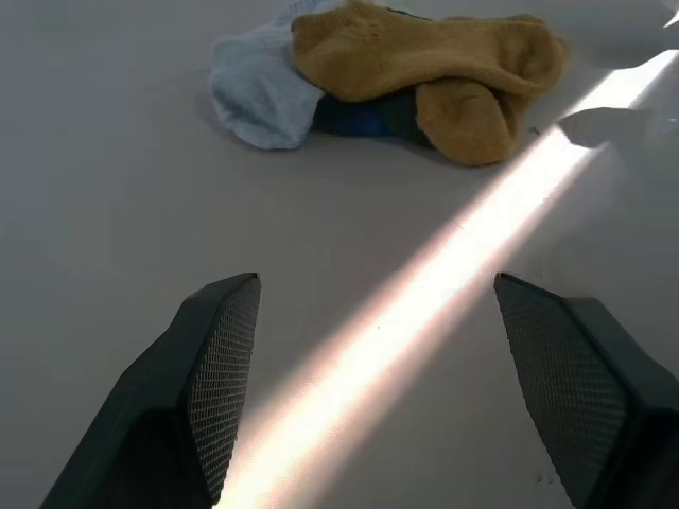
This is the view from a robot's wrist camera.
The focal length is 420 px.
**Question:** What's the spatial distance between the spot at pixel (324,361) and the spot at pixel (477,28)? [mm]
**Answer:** 258 mm

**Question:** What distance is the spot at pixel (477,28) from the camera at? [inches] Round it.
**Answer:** 11 in

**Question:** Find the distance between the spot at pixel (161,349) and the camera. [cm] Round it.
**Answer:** 7 cm

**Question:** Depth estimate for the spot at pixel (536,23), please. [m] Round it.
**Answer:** 0.28 m

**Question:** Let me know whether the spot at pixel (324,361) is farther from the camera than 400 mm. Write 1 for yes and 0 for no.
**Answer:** 0

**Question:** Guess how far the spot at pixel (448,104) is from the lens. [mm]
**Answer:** 251 mm

